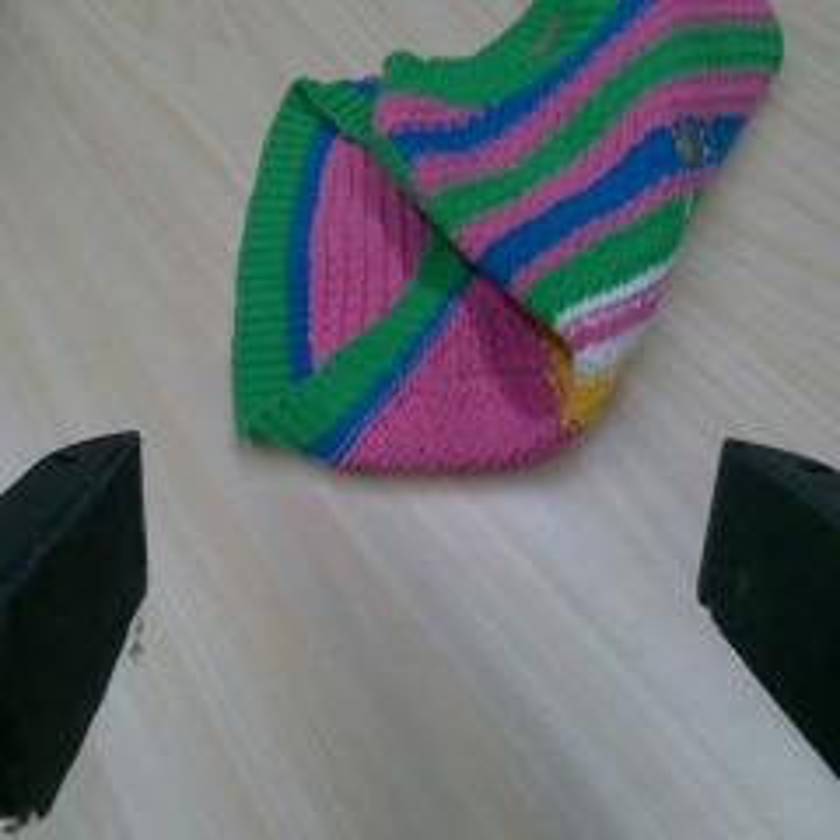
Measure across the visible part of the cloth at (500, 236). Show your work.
Real size ~ 13.7 cm
Edges: (243, 236), (684, 236)
Size in pixels = 684 - 243 = 441 px
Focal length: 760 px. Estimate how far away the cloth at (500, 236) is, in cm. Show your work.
Depth = focal length * real size / size in pixels = 760 * 13.7 / 441 = 23.6 cm
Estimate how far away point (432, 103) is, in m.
0.254
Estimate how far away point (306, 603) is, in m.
0.200
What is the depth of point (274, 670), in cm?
19.3
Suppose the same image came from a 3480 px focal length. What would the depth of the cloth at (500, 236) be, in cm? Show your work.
Depth = focal length * real size / size in pixels = 3480 * 13.7 / 441 = 108.1 cm
